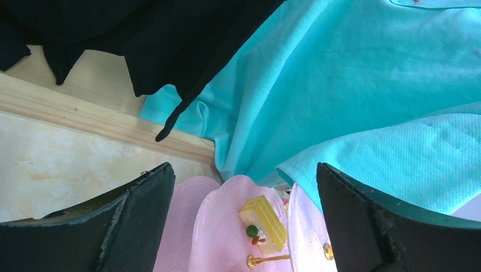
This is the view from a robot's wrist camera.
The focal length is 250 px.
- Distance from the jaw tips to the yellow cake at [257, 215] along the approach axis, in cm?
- about 3.4 cm
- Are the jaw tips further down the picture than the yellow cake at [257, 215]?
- no
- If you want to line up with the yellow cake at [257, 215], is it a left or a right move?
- right
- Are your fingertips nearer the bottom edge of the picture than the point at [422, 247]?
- no
